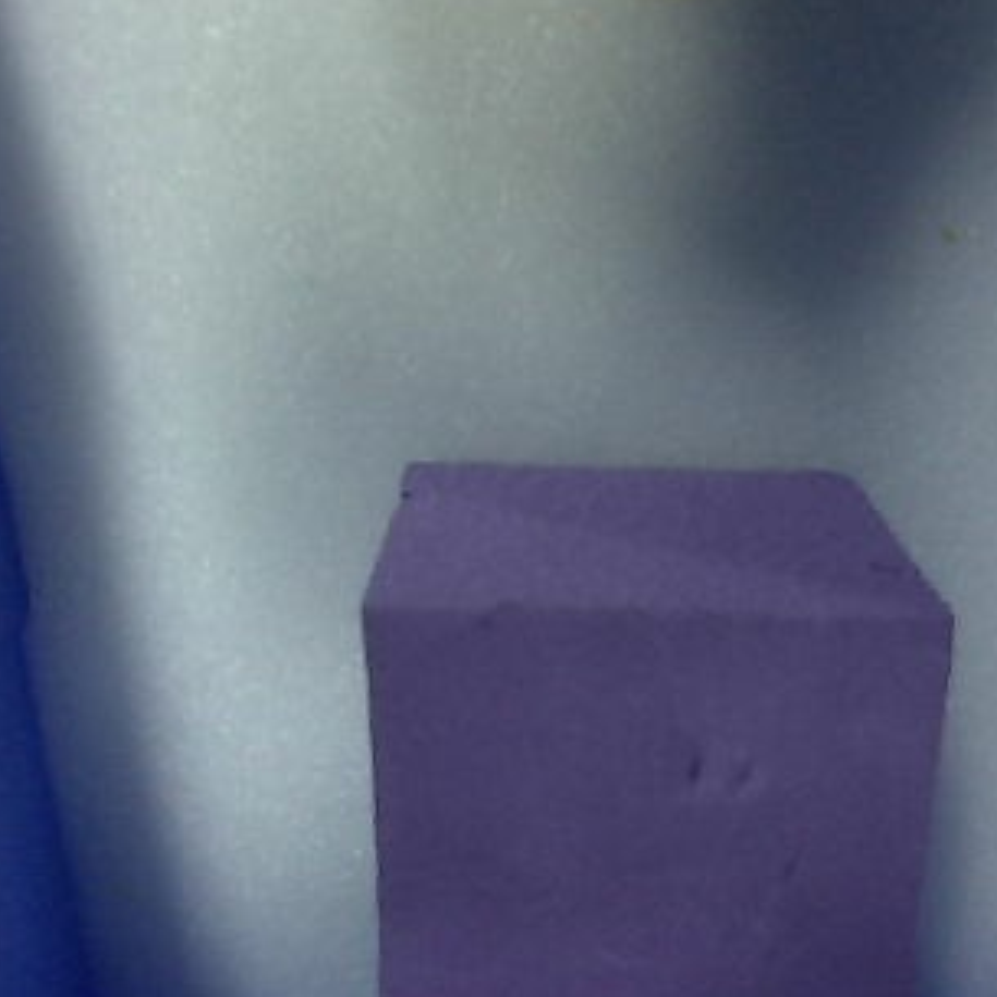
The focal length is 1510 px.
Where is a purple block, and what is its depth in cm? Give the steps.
Pixel: (661, 688)
Edges: (378, 783), (930, 800)
Apparent size = sqrt((930 - 378)^2 + (800 - 783)^2) = 552 px
Actual size: about 5.6 cm
Distance = focal length * actual size / apparent size = 1510 * 5.6 / 552 = 15.3 cm
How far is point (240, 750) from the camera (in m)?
0.215
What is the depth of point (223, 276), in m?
0.199
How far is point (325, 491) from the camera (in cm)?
20.6
